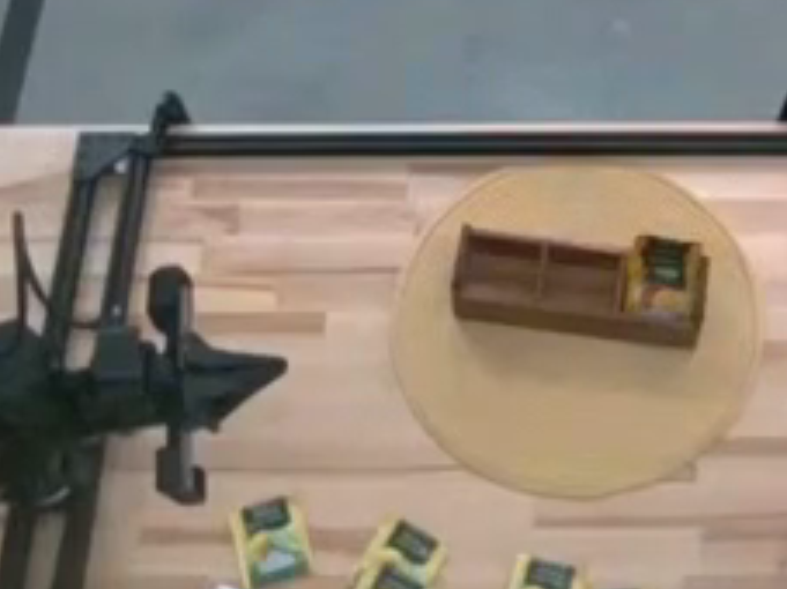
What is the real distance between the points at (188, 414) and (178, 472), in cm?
4.6
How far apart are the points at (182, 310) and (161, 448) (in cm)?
12.4
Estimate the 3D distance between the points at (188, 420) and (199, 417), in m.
0.009
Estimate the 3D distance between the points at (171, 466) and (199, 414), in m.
0.049
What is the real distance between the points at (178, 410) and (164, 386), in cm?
3.5
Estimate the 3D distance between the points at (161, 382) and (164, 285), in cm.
7.6
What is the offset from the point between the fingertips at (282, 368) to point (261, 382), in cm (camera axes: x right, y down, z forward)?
-1.6, 1.1, -0.3
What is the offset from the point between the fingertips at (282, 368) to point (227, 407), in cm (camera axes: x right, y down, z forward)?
-4.5, 3.1, 0.7
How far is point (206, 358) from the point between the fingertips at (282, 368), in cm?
5.8
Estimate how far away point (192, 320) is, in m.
0.916
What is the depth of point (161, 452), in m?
0.816
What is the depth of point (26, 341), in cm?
78.2
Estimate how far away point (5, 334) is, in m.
0.786
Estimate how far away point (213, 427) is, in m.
0.871
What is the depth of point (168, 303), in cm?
86.2
